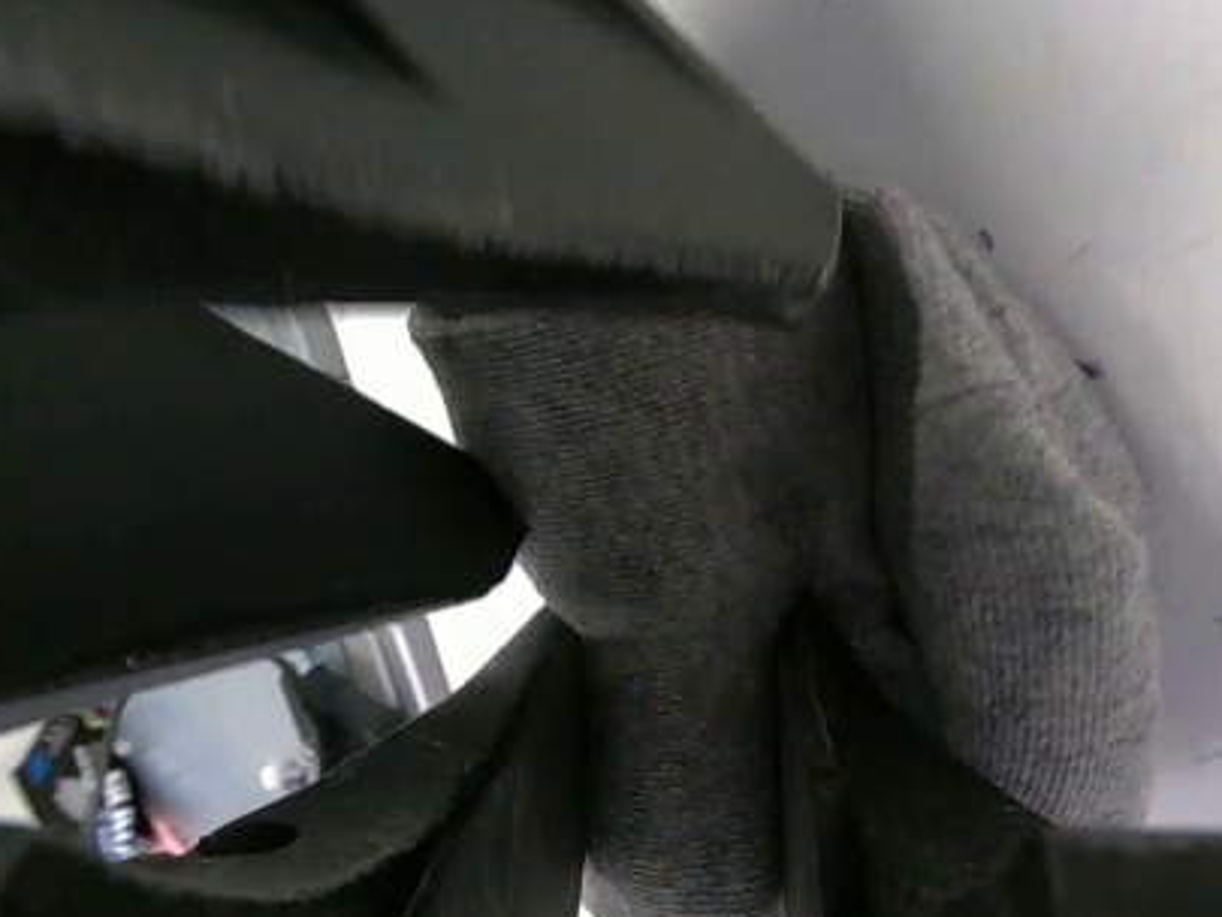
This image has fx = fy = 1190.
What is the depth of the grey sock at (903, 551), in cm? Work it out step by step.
Real span ≈ 5.8 cm
Endpoints: (589, 648), (1134, 481)
Apparent span = √((1134 − 589)² + (648 − 481)²) = 570 px
Depth = focal length × real span ÷ apparent span = 1190 × 5.8 ÷ 570 = 12.1 cm
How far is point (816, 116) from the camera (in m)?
0.13
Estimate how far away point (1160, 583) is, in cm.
12.4
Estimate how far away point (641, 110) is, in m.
0.08
